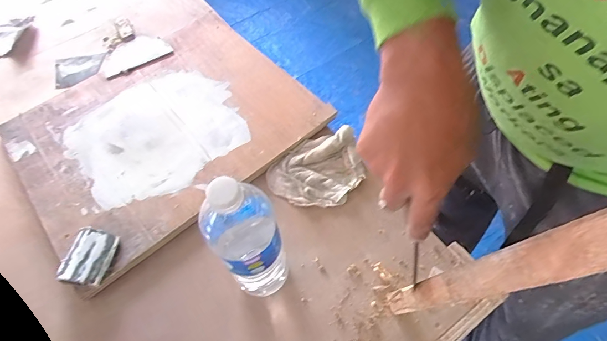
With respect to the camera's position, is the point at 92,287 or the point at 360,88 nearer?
the point at 92,287

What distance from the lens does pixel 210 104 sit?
27.67 inches

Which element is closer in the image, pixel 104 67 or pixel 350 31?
pixel 104 67

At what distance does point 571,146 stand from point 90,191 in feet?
2.196

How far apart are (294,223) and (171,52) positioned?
491 millimetres

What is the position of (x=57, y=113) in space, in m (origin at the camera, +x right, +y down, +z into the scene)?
(-0.486, -0.113, 0.720)

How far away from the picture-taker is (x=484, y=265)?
1.009 feet

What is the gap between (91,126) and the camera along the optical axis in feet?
2.294

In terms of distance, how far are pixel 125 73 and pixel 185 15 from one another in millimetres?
233

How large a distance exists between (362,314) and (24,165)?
641mm

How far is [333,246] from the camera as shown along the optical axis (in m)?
0.560

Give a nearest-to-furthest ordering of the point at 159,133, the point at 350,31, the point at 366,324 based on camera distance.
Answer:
the point at 366,324
the point at 159,133
the point at 350,31

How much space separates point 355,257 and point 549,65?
0.364 metres

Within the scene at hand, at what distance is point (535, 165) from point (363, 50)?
4.672 ft

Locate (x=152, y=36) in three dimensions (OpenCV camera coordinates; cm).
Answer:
(-35.1, -31.1, 84.7)

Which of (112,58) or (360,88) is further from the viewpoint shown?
(360,88)

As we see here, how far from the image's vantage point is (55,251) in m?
0.569

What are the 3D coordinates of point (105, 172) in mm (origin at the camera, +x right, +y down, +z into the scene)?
(-348, 4, 640)

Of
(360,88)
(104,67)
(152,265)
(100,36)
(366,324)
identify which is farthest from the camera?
(360,88)

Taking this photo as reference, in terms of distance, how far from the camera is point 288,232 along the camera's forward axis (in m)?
0.575

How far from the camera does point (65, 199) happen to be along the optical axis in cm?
61.2

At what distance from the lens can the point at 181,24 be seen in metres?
0.874

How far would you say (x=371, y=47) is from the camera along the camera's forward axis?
5.825 feet
